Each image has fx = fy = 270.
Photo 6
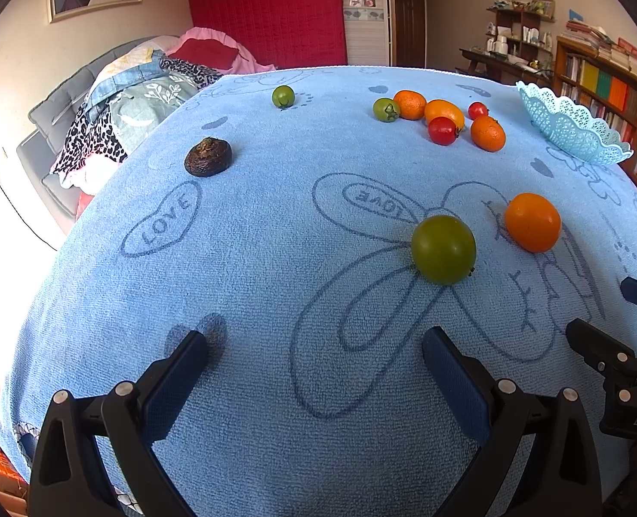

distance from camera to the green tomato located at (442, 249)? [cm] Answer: Roughly 11.2 centimetres.
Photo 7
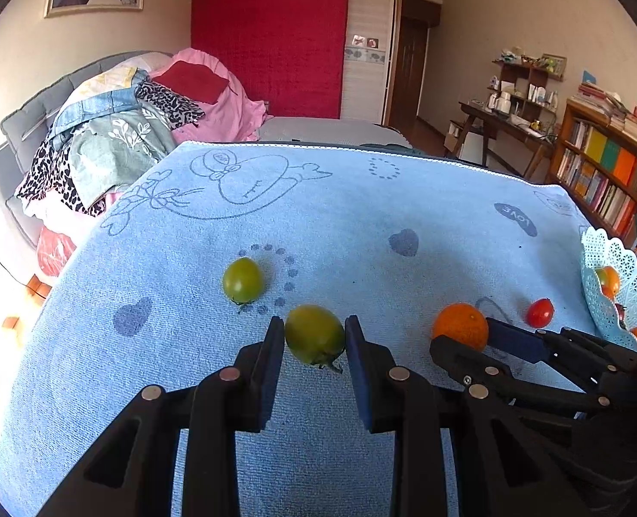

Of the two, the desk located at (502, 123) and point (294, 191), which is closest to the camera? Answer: Point (294, 191).
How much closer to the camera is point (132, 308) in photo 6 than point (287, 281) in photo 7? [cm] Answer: 7.0 centimetres.
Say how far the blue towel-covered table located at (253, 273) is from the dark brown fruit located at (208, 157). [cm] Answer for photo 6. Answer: Roughly 11.5 centimetres.
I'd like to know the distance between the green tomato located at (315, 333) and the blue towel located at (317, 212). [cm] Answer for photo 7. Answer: Roughly 16.0 centimetres.
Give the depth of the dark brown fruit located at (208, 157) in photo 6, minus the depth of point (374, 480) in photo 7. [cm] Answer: 8.7 centimetres.
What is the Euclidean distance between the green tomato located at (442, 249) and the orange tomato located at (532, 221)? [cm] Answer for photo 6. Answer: Roughly 7.4 centimetres.
